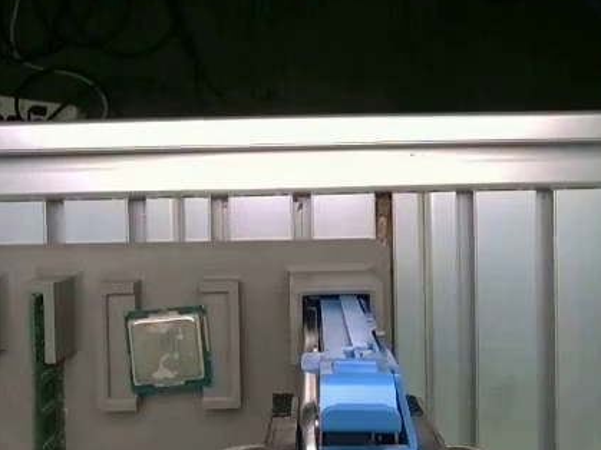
Operator: If both were the same real size, which would look bigger in the photo: the processor chip at x=168, y=350 or the disk?
Robot: The disk
Operator: If the disk is handed over to where the processor chip at x=168, y=350 sits, which way does it travel in the image, left or right?
Robot: Left
Operator: If a line-scan sensor read this frame column by column starting from the left edge, which would it capture first, the disk or the processor chip at x=168, y=350?
Robot: The processor chip
